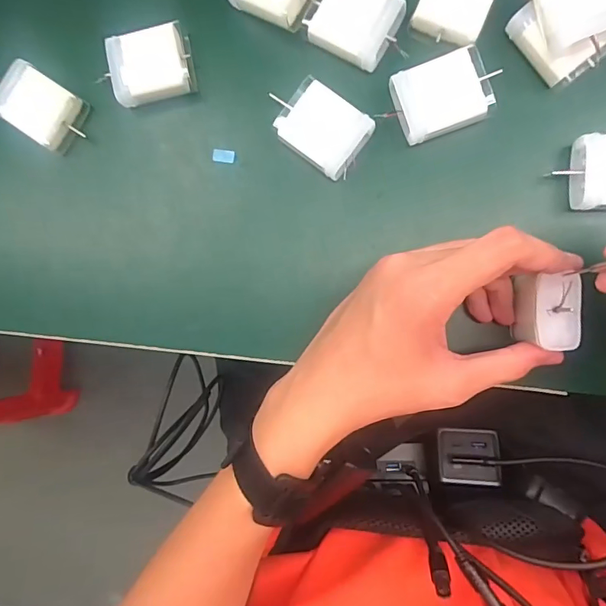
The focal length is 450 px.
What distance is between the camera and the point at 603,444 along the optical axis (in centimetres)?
40.2

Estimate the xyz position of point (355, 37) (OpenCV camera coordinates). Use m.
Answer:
(0.032, -0.159, 0.270)

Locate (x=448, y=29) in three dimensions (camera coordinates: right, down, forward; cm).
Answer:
(8.6, -16.2, 26.7)

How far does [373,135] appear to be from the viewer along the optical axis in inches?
11.18

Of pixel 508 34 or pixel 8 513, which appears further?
pixel 8 513

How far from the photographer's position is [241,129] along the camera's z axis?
0.978ft

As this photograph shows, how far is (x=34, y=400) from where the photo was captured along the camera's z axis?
3.271 ft

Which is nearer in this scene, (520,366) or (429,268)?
(429,268)

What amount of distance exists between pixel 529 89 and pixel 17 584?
1507 mm

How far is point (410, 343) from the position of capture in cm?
21.8

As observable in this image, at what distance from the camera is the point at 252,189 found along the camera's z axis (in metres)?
0.297

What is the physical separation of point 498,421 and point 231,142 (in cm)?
32.8

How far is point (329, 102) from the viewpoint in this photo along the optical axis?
27.3 centimetres

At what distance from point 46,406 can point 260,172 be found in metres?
0.990

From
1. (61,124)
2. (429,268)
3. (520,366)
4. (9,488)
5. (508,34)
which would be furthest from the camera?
(9,488)

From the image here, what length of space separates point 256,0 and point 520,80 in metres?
0.167

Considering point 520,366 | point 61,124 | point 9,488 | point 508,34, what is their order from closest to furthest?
point 520,366
point 508,34
point 61,124
point 9,488

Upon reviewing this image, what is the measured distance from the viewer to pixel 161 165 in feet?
0.998

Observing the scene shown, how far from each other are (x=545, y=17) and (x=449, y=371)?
7.88 inches

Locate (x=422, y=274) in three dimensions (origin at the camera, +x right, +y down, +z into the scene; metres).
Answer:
(0.056, -0.013, 0.211)

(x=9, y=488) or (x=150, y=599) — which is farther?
(x=9, y=488)

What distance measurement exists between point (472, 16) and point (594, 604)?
1.396ft

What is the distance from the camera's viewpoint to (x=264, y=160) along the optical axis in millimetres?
295
